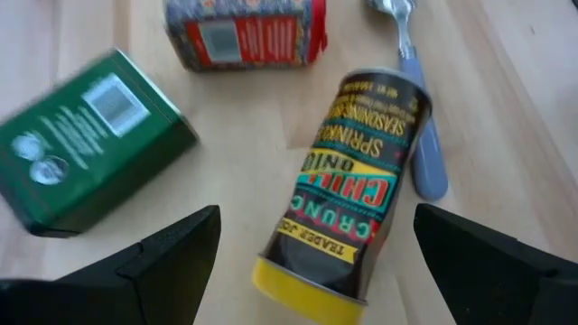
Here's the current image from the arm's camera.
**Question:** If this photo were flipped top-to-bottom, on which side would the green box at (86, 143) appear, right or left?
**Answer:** left

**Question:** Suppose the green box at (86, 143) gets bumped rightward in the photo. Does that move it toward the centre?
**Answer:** yes

